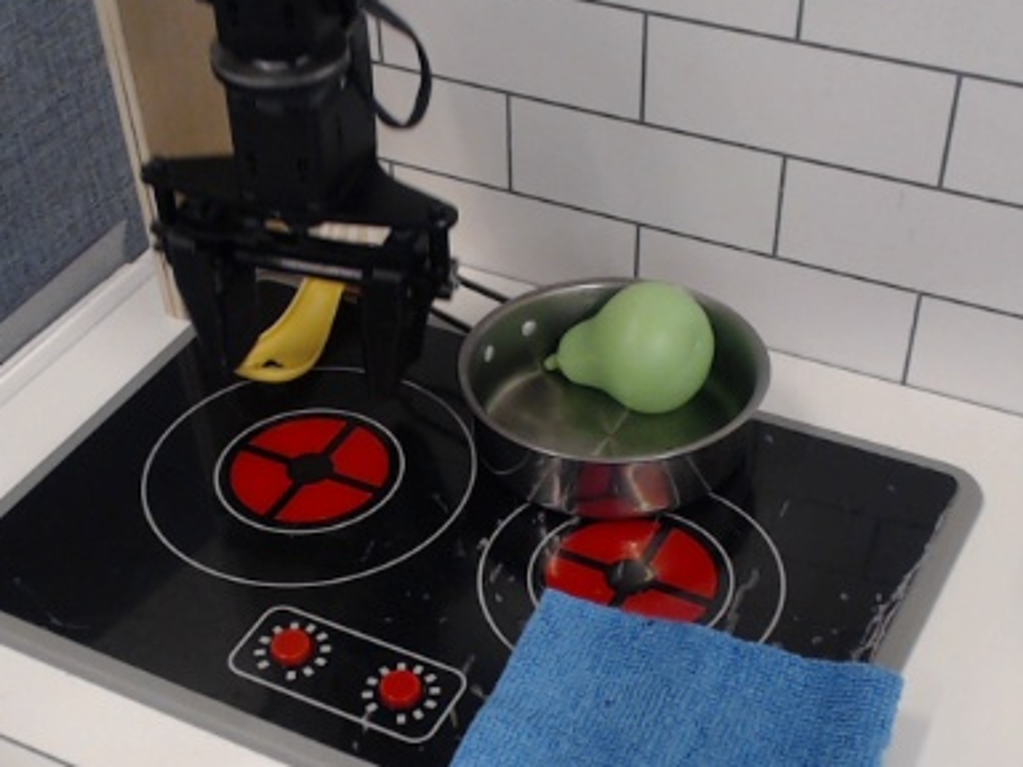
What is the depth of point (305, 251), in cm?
50.3
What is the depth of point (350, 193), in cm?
49.2
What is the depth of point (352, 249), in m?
0.503
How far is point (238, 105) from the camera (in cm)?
46.6
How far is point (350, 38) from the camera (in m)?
0.475
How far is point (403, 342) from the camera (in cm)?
50.5
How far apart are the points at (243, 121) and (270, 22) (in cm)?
3.3
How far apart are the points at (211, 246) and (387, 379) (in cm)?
6.8
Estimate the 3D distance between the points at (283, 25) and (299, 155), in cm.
3.9
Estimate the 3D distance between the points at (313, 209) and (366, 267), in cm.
2.6
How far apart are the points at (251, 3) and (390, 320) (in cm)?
10.1
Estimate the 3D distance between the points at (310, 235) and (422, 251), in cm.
3.8
